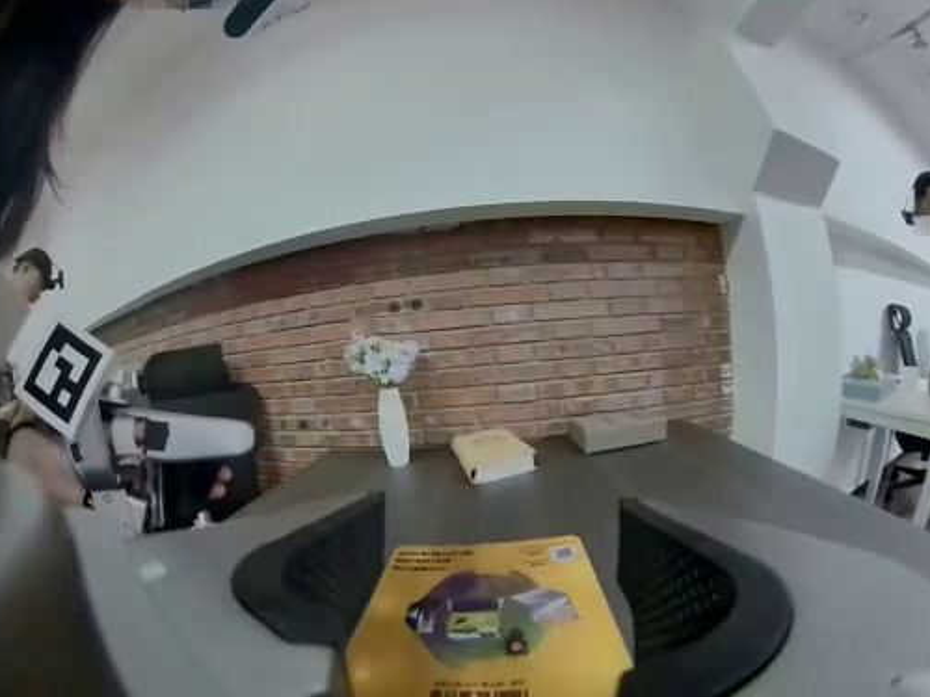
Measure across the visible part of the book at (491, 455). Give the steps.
True size ≈ 17.1 cm
Opposite edges: (460, 461), (532, 449)
Size in the image = √((532 − 460)² + (461 − 449)²) = 73 px
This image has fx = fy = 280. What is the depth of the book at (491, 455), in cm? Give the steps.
Distance from the camera = focal length × true size / size in the image = 280 × 17.1 / 73 = 65.6 cm
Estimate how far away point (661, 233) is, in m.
0.786
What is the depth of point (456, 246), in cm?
80.0
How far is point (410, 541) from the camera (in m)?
0.396
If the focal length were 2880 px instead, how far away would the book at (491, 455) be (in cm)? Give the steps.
Distance from the camera = focal length × true size / size in the image = 2880 × 17.1 / 73 = 674.6 cm
